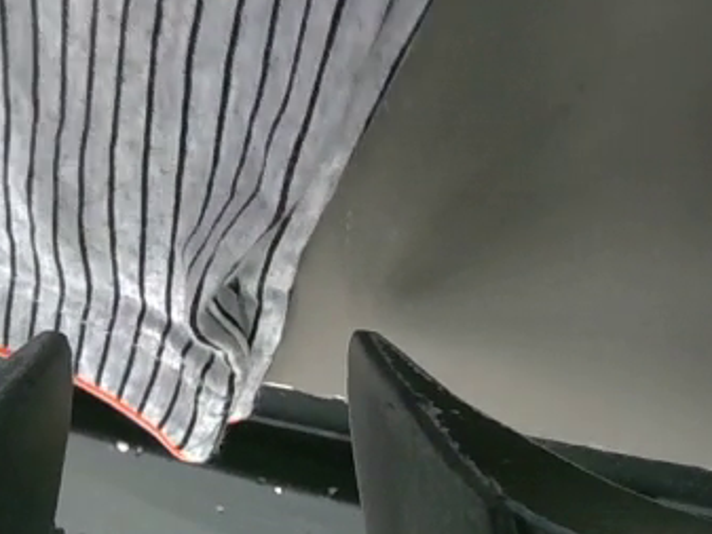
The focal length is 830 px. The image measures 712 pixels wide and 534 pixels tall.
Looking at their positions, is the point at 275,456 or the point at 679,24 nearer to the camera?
the point at 679,24

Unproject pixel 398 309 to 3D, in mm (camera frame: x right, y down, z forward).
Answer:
(7, 8, 154)

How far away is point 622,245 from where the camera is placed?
0.127 metres

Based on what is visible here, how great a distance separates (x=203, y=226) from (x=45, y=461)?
0.049 meters

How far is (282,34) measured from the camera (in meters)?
0.120

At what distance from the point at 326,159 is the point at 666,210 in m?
0.050

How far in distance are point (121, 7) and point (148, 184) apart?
3.3 centimetres

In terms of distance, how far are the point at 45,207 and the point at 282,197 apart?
0.049 meters

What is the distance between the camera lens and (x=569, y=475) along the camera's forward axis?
0.089 meters

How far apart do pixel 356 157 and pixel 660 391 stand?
6.3 cm

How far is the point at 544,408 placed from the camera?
0.519 feet

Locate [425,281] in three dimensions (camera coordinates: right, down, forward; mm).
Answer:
(12, 2, 146)

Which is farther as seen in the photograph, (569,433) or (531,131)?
(569,433)

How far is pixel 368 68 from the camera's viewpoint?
120 mm

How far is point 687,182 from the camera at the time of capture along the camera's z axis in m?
0.116

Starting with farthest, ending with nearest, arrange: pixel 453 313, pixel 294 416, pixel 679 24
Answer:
pixel 294 416, pixel 453 313, pixel 679 24

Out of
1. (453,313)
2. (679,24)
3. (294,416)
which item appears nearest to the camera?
(679,24)

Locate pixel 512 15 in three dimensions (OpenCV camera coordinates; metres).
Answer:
(0.019, -0.032, 0.107)

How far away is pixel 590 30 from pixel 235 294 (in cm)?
8.1

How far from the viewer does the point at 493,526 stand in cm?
7.6

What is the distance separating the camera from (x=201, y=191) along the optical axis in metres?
0.142

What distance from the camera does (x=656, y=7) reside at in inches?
3.97

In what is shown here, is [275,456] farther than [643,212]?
Yes
